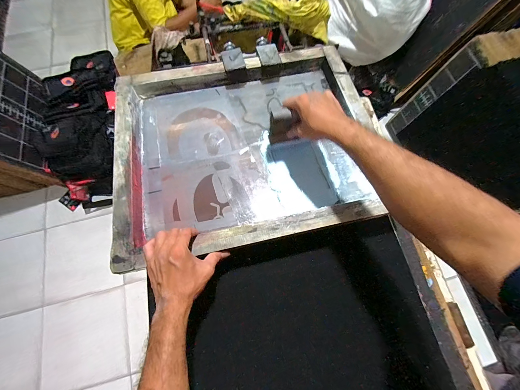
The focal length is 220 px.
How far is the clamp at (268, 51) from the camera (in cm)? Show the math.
Opposite edges: (261, 36), (271, 65)
Real size ≈ 8.2 cm
Size in the image = √((271 − 261)² + (65 − 36)²) = 31 px
Depth = focal length × real size / size in the image = 220 × 8.2 / 31 = 58.2 cm
